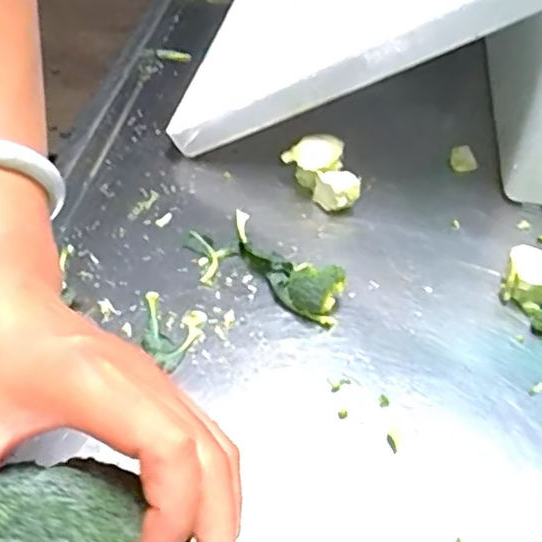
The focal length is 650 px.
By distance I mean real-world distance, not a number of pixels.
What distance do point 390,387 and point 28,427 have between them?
1.166 feet

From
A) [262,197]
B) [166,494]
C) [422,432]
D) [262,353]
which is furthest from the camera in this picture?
[262,197]

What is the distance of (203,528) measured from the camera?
0.226 meters

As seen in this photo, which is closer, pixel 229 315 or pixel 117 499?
pixel 117 499

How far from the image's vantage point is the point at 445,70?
923mm

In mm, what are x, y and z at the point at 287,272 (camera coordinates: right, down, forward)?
(15, 1, 601)

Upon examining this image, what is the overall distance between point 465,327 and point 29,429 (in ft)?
1.438

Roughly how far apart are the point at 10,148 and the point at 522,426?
422 mm

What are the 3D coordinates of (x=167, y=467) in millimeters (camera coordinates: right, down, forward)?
(-33, 62, 207)

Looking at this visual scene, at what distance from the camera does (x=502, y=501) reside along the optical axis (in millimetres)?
465

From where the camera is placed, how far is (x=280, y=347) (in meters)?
0.556

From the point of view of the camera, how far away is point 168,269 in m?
0.623

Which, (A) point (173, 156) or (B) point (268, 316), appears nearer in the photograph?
(B) point (268, 316)

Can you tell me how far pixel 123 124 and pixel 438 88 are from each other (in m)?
0.459

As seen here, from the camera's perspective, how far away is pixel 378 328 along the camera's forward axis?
1.887ft

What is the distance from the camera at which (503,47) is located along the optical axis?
761 millimetres

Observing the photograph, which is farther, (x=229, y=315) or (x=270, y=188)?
(x=270, y=188)

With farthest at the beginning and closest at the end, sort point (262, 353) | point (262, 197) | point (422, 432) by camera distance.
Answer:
point (262, 197), point (262, 353), point (422, 432)

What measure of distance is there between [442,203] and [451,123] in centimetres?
30.4

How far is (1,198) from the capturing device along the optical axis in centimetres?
29.9

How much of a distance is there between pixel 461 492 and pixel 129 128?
55.8 cm

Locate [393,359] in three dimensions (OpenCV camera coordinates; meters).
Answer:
(0.105, 0.075, 0.551)

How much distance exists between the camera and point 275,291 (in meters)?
0.591
